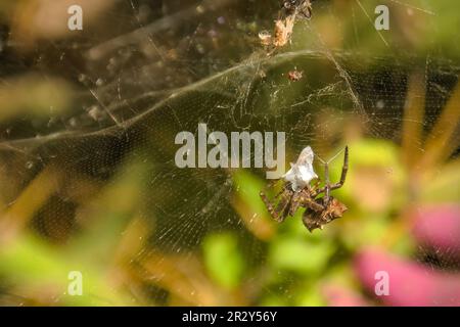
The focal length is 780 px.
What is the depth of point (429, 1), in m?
0.17
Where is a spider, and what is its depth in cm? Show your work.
Position in the image: (308, 193)
Edges: (274, 219), (348, 162)
Size in pixels = sqrt((348 - 274)^2 + (219 - 162)^2) = 93 px
True size: about 1.9 cm
Distance from the camera = focal length * true size / size in pixels = 780 * 1.9 / 93 = 15.9 cm
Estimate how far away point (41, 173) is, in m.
0.17
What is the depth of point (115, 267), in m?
0.17
